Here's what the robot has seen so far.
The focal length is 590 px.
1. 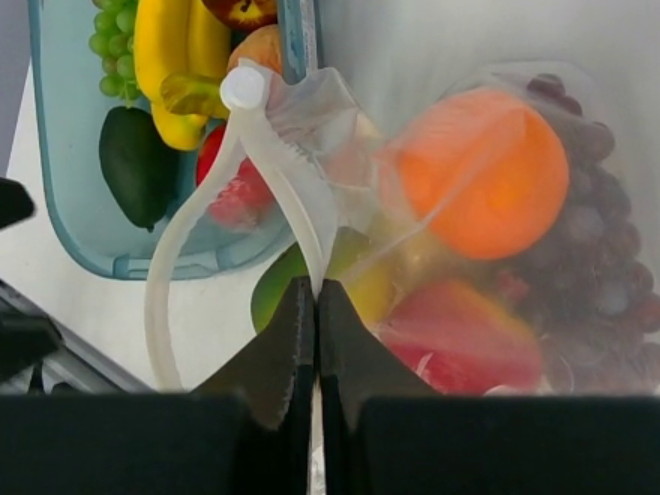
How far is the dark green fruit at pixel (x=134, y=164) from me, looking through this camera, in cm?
46.2 cm, roughly.
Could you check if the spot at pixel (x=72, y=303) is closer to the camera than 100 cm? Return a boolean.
True
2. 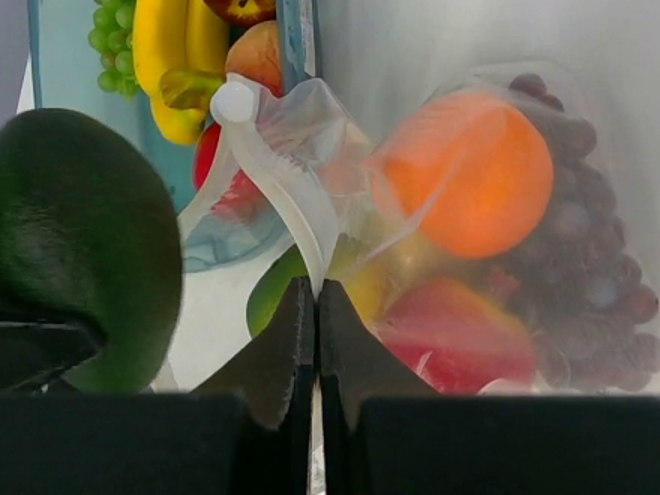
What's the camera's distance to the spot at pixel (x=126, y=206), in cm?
Its depth is about 16.6 cm.
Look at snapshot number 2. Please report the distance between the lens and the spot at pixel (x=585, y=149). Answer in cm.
Maybe 34.2 cm.
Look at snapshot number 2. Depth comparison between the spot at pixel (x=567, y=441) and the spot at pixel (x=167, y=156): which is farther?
The spot at pixel (x=167, y=156), by depth.
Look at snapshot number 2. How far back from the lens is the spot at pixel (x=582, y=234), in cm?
Approximately 33.5 cm.
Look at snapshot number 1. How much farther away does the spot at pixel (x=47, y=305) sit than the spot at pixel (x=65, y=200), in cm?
Depth difference is 13.3 cm.
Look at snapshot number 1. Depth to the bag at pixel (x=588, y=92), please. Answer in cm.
Its depth is about 34.1 cm.
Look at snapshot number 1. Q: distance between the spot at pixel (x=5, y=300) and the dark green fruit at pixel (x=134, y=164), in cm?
Close to 31.3 cm.
